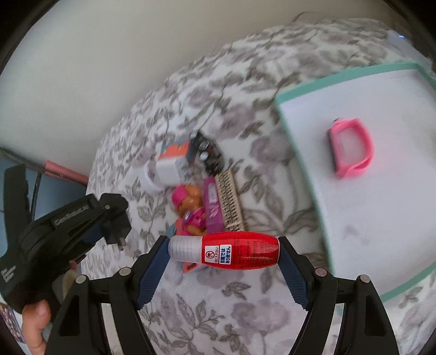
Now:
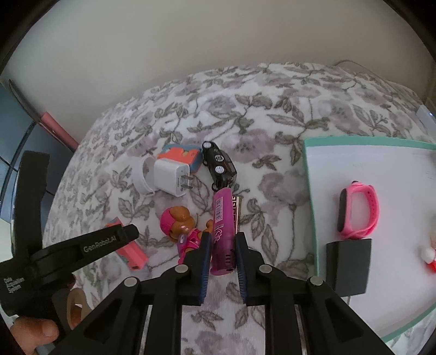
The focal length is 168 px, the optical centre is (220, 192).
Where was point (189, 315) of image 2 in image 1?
[220, 290]
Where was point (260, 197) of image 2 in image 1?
[254, 163]
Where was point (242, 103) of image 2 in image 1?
[217, 86]
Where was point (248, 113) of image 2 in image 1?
[224, 93]
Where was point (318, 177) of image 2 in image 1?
[301, 127]
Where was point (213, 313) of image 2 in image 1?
[240, 283]
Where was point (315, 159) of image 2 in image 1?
[293, 112]
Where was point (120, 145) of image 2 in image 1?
[125, 162]
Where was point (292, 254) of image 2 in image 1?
[298, 206]
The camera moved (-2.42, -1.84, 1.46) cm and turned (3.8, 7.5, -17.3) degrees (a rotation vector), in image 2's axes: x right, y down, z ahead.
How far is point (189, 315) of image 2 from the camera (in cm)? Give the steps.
Match in image 1: (220, 290)
Lens distortion: too large to triangulate
Estimated depth: about 15.2 cm
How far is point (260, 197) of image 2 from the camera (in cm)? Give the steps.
Match in image 1: (254, 163)
Lens distortion: small
With the camera's turn undone = (254, 163) rotated by (-3.8, -7.5, 17.3) degrees = (237, 183)
Disparity in x = 237 - 260 = -23 px
Pixels from centre = 237 - 220 = 17 px
Depth = (focal length * move right - pixels from centre * move ahead) / disparity = (168 * (-2.42) - 17 * 1.46) / (-23) = (-406.56 - 24.82) / (-23) = -431.38 / (-23) = 18.8 cm
